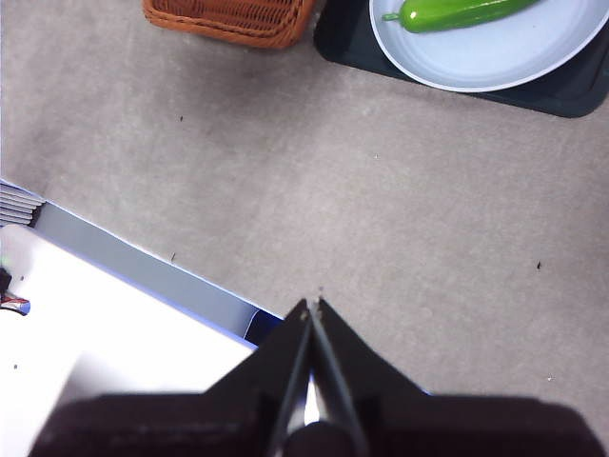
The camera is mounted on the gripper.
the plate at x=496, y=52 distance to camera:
37cm
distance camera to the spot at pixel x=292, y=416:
9cm
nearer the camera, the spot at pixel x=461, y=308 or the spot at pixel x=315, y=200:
the spot at pixel x=461, y=308
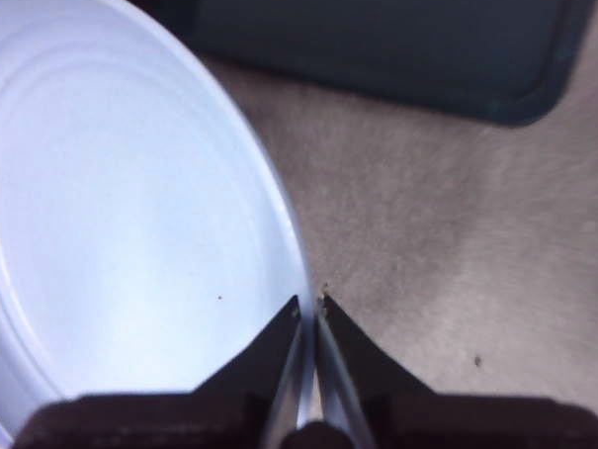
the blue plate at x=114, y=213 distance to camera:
18cm
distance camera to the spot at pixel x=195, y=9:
28cm
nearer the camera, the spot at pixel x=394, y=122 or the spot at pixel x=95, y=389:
the spot at pixel x=95, y=389
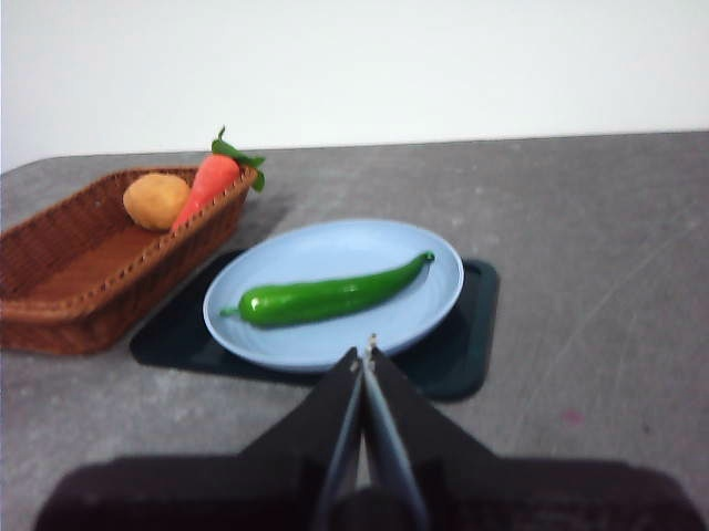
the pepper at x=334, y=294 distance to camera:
37cm
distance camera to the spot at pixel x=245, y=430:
31cm
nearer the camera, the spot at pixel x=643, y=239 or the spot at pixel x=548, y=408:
the spot at pixel x=548, y=408
